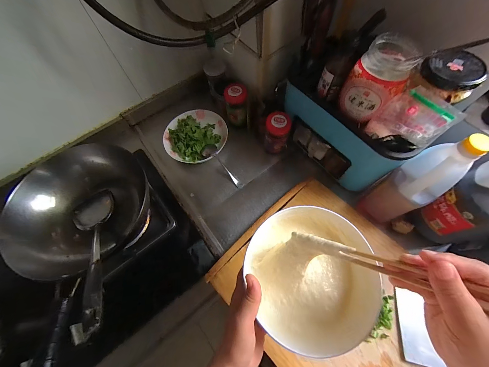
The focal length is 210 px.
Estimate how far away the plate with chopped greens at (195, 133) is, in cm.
63.7
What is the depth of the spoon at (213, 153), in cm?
57.7
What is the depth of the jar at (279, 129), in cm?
58.1
